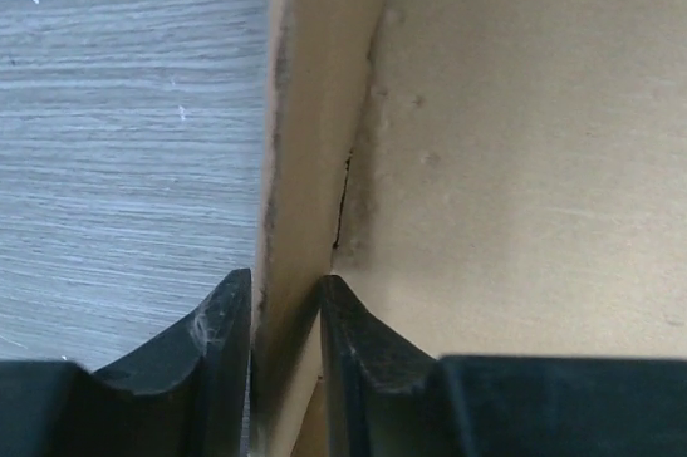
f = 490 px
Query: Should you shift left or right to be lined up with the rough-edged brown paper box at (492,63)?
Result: right
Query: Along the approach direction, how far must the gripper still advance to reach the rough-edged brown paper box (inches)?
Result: 0.8 in
